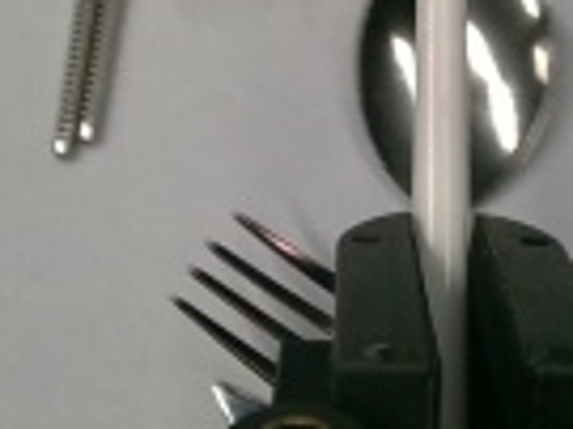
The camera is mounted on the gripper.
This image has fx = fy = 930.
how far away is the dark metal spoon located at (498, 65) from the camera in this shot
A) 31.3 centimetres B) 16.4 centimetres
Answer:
B)
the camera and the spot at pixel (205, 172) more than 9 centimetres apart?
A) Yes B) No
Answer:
A)
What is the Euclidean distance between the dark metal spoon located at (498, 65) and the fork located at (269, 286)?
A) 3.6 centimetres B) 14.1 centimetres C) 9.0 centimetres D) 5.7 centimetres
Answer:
D)
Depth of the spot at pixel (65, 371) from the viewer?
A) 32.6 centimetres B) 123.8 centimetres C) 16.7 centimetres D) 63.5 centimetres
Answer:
C)
